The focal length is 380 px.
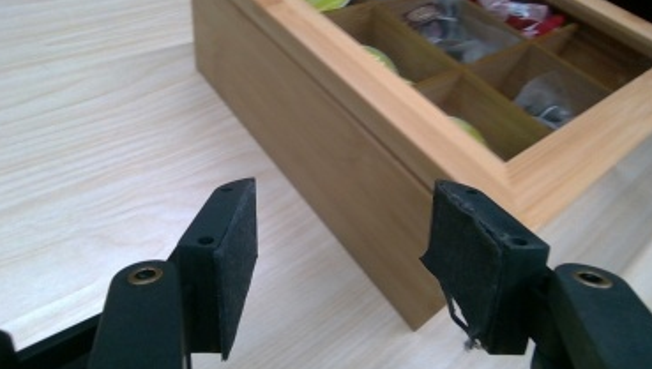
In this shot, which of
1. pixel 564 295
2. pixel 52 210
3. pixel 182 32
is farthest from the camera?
pixel 182 32

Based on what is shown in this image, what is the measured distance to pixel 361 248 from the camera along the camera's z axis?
193mm

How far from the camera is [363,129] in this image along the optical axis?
0.16m

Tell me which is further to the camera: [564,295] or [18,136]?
[18,136]

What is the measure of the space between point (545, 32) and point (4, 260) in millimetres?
332

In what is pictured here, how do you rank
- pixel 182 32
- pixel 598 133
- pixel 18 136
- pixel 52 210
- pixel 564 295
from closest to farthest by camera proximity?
pixel 564 295 → pixel 598 133 → pixel 52 210 → pixel 18 136 → pixel 182 32

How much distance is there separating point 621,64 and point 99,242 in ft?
1.08

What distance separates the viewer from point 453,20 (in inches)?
9.87

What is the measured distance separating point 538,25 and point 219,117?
0.22 metres

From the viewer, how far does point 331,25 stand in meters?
0.18

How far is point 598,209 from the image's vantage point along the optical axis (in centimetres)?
26.3

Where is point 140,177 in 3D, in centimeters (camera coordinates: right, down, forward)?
(-10.4, -0.4, 21.0)

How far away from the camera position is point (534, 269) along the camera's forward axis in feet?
0.24

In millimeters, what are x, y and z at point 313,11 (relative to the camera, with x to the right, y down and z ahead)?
(-6, -84, 187)

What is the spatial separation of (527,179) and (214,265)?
0.12 m

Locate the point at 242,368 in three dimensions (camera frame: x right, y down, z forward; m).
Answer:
(-0.035, 0.078, 0.159)

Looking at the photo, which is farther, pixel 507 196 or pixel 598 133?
pixel 598 133

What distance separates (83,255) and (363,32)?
194mm

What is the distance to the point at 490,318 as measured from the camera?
0.08 metres

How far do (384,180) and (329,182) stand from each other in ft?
0.13

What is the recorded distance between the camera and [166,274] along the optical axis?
67 mm

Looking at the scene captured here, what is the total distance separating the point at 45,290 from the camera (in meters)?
0.16

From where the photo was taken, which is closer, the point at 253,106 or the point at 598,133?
the point at 598,133
